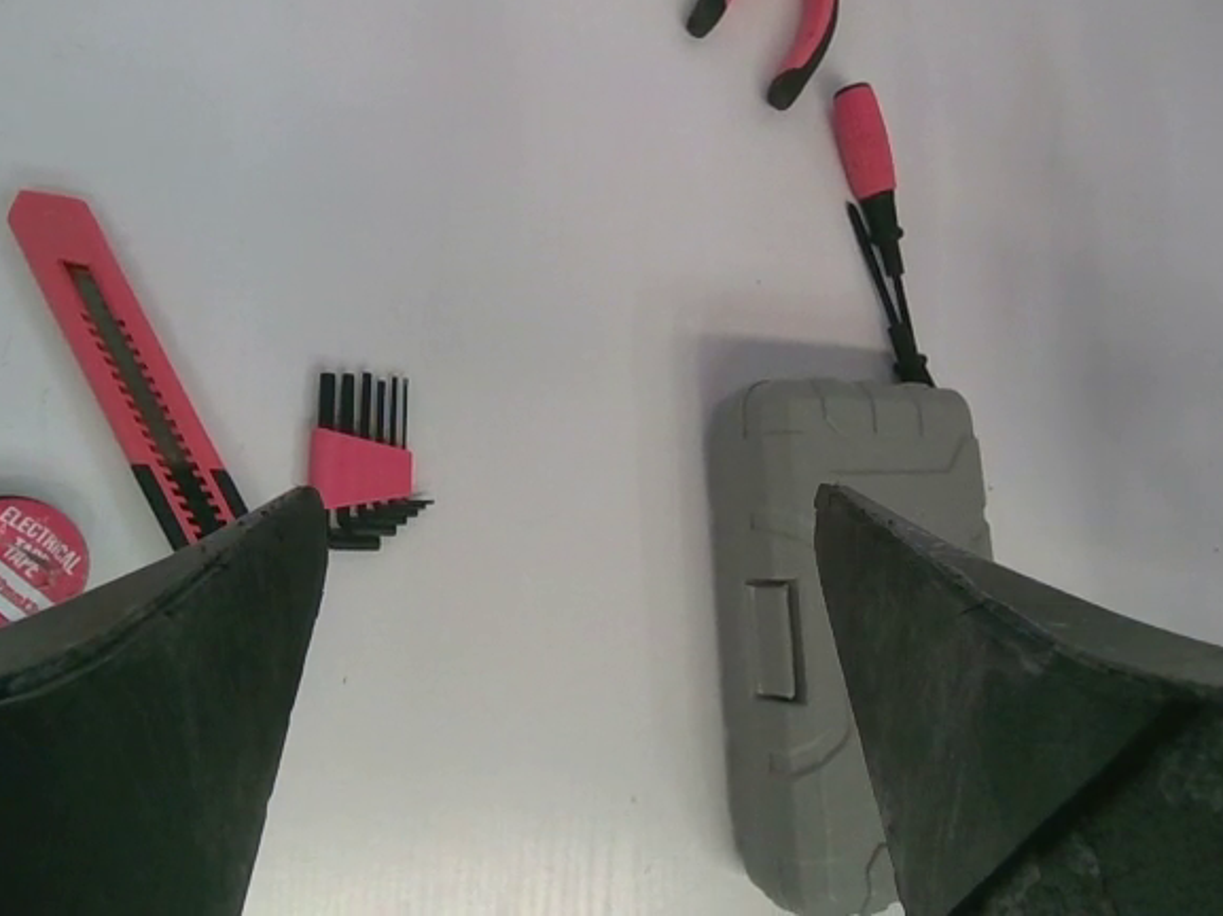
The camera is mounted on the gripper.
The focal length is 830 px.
If this image were split down the middle into two tiles, which tile would lack the red handle located at (859, 126), left or right?
Answer: left
Suppose you list the objects from nearest to farthest relative to the camera. Is the red handle located at (859, 126) listed earlier than the round red disc located at (7, 556)?
Answer: no
Seen from the camera, is the motion right or left when the hand shifts sideways from where the red handle located at (859, 126) is to where the round red disc located at (7, 556) is?
Answer: left
In pixel coordinates where y counts downward from the top row, which of the round red disc located at (7, 556) or the red handle located at (859, 126) has the larger y value?
Answer: the round red disc
